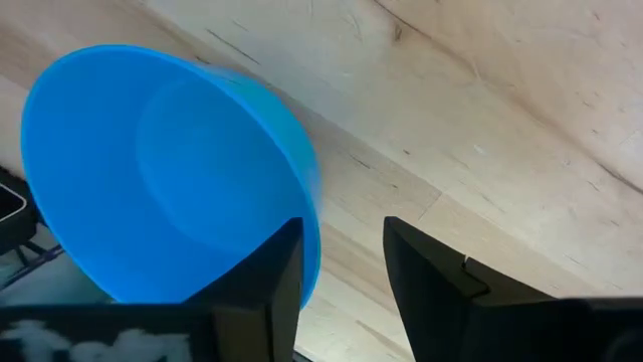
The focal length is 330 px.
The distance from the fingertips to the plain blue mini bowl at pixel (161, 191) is 113 millimetres.
